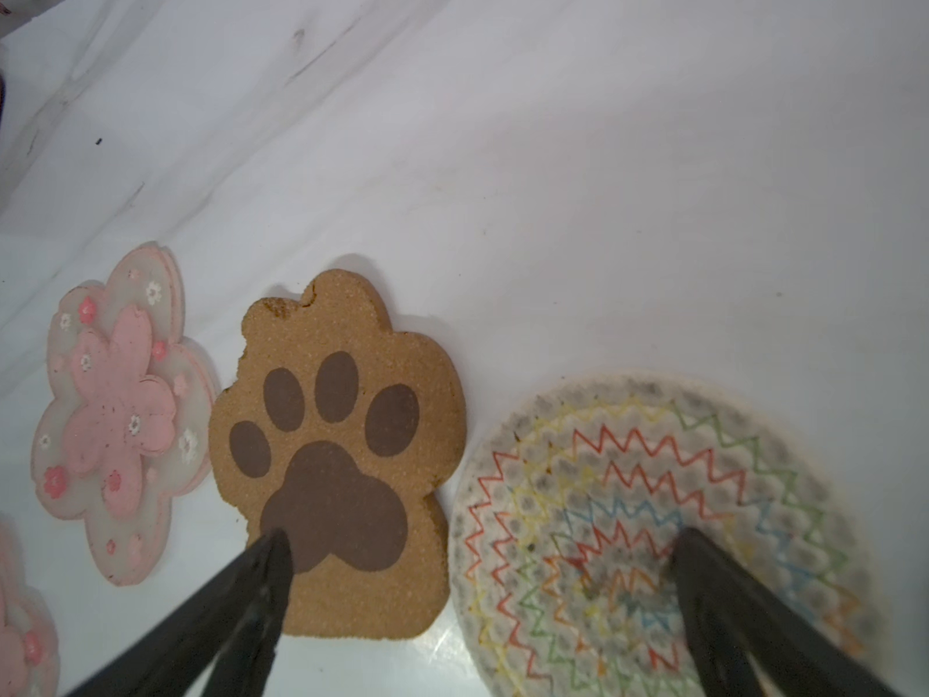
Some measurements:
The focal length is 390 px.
fingertips—the cream woven round at x=647, y=518 distance?
=> Approximately 4.6 cm.
